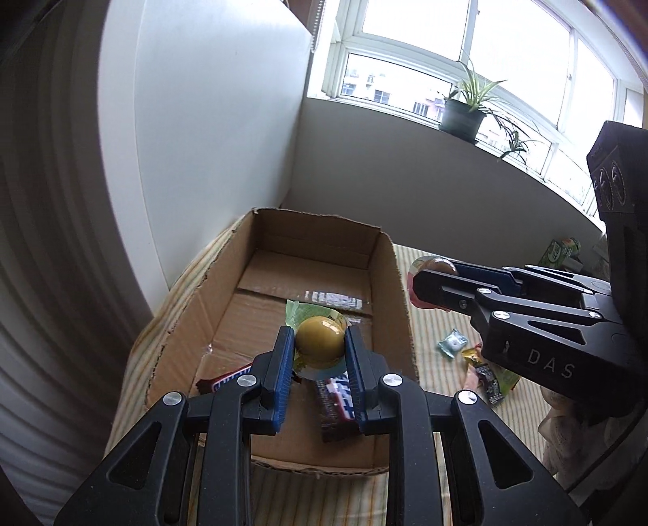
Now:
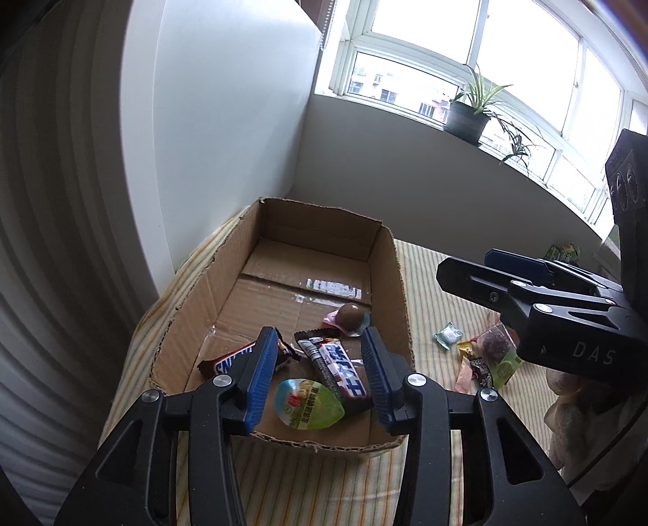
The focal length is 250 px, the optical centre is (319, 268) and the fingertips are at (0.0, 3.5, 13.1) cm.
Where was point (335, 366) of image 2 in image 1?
[334, 385]
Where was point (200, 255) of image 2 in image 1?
[194, 270]
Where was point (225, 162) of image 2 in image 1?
[216, 172]
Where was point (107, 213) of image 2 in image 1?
[95, 232]
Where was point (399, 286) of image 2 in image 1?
[400, 294]
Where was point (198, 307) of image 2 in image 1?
[193, 326]
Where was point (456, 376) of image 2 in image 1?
[462, 385]
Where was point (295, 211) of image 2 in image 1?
[290, 221]
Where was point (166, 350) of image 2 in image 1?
[160, 374]
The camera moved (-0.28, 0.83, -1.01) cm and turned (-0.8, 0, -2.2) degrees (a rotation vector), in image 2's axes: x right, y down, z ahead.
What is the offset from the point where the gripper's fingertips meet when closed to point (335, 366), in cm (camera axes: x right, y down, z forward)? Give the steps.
Same point in image 1: (334, 385)
Lens distortion: too large to triangulate
Estimated depth ≈ 18.2 cm
Right of the camera ≈ 1.2 cm
Down from the camera ≈ 7.6 cm
Offset = (right, down, depth) − fingertips = (1.2, 7.6, 18.2) − (0.0, 3.5, 13.1) = (1.2, 4.1, 5.1) cm
Between the fingers? no
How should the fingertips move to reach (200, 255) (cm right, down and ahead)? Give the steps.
Same point in image 1: (194, 270)
Lens distortion: small
Corrected for the turn = (194, 270) rotated by (0.8, 0, 2.2) degrees = (194, 262)
Shift in y = 262 − 255 = 7 px, too small to triangulate
Estimated depth ≈ 27.0 cm
Right of the camera ≈ -14.0 cm
Down from the camera ≈ -1.5 cm
Offset = (right, down, depth) − fingertips = (-14.0, -1.5, 27.0) − (0.0, 3.5, 13.1) = (-14.0, -5.0, 13.9) cm
Between the fingers? no
